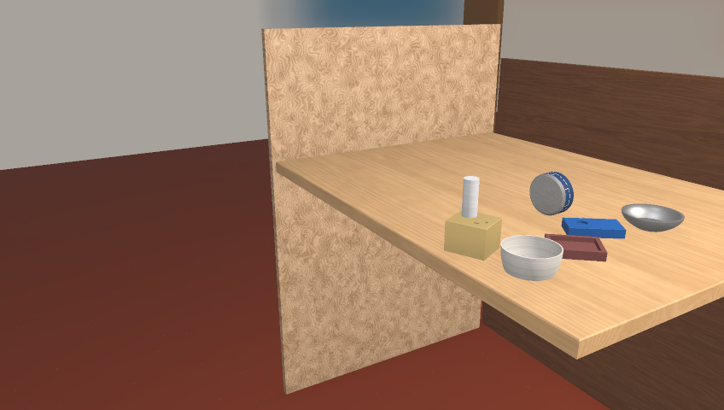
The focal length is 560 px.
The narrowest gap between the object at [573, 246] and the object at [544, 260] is 18 mm.
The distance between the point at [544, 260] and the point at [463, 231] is 147 mm.
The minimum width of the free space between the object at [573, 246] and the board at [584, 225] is 32 mm.
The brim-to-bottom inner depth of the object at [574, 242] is 9 mm.
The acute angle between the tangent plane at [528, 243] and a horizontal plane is 83 deg.
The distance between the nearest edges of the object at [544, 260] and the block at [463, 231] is 26 mm.
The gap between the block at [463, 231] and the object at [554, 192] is 198 mm.
